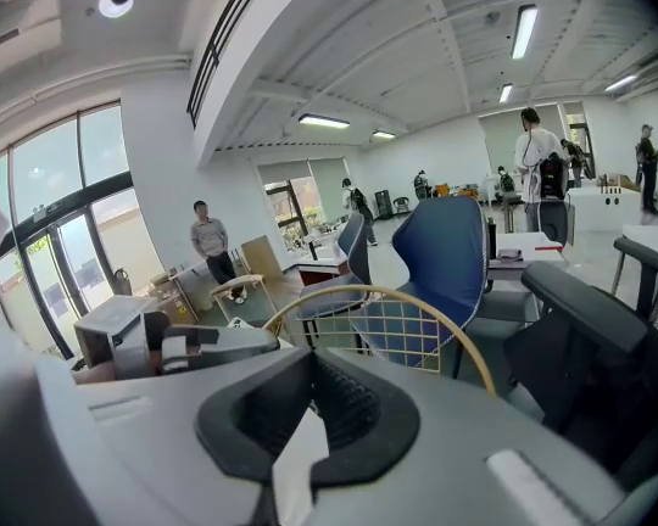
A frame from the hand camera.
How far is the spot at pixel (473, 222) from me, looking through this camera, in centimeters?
About 50.7 centimeters
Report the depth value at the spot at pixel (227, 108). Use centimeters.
About 145.2 centimeters
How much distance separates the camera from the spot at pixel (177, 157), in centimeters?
About 226.8 centimeters
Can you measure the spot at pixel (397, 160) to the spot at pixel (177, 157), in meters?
About 5.355 meters
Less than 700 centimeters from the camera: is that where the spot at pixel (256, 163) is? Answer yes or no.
Yes
